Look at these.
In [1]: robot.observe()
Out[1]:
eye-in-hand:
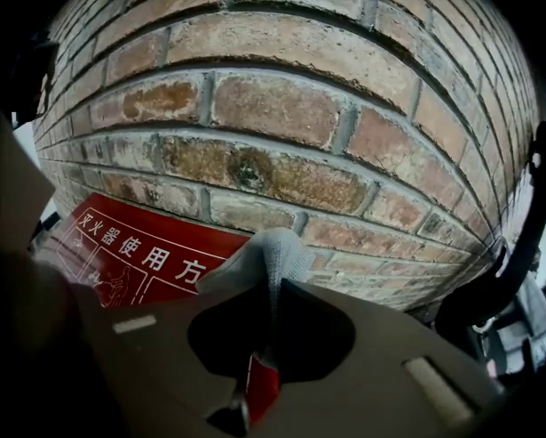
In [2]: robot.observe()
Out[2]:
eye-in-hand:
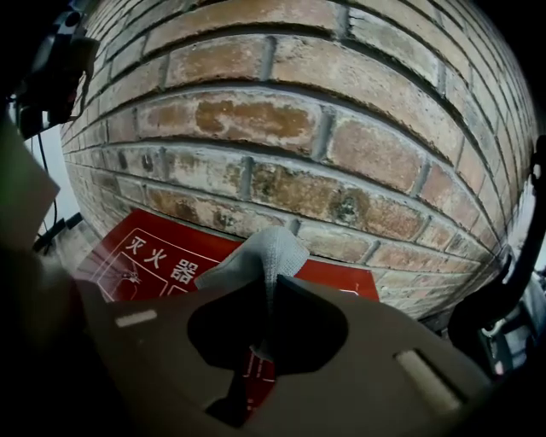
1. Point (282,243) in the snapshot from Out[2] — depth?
About 10.8cm.
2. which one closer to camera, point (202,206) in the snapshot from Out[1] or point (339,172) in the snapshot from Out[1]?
Point (339,172) in the snapshot from Out[1].
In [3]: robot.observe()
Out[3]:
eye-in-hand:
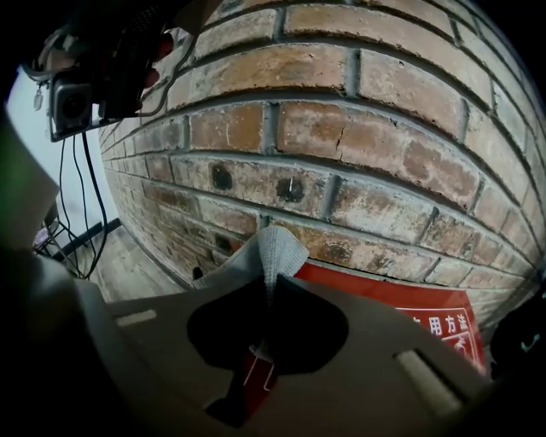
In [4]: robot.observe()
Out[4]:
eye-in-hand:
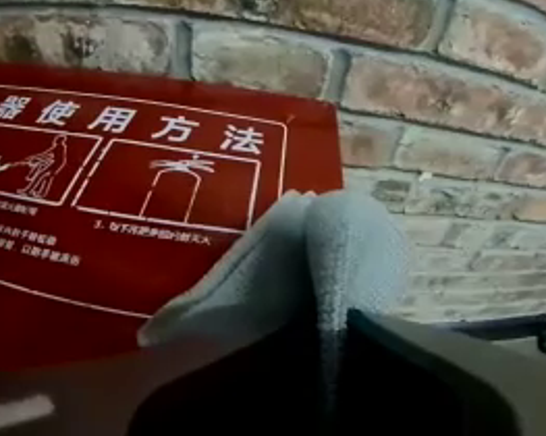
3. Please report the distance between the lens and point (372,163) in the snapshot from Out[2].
About 10.0cm.
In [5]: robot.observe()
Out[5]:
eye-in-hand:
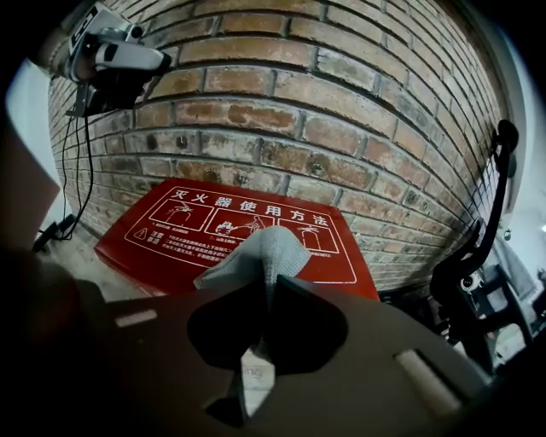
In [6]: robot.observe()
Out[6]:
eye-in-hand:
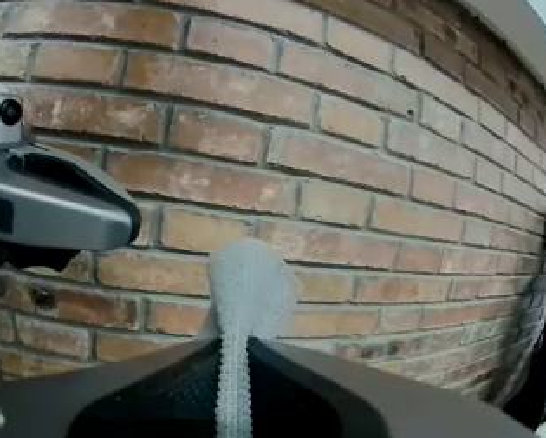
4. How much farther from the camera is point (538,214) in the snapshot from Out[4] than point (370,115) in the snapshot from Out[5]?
15.1cm.
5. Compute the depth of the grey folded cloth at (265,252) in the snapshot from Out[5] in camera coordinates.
About 10.2cm.
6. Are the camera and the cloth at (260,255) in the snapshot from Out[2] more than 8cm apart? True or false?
True.
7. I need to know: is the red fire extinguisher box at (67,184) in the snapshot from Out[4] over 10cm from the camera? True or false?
True.
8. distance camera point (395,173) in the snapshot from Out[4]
About 28.4cm.
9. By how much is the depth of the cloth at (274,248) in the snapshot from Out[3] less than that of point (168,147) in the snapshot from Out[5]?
11.0cm.
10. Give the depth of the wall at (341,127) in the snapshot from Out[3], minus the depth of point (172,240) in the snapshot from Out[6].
-21.5cm.
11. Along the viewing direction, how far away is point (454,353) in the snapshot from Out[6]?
About 54.2cm.
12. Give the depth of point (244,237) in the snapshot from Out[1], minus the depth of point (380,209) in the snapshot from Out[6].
-24.6cm.
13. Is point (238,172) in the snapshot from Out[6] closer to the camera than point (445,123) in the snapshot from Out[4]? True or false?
False.
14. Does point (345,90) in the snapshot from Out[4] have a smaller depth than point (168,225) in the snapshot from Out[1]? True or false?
False.
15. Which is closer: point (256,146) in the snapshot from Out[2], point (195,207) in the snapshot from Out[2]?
Point (256,146) in the snapshot from Out[2].
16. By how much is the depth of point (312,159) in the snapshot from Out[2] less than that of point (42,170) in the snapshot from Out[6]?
2.1cm.
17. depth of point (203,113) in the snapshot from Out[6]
About 29.1cm.
